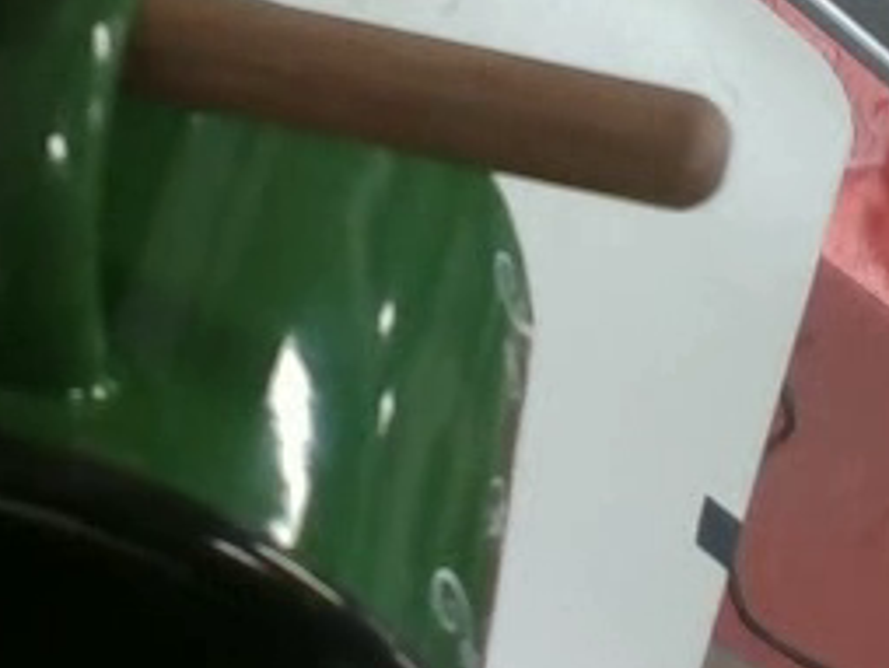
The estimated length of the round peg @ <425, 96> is 0.046 m.
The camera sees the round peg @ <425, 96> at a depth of 0.157 m.
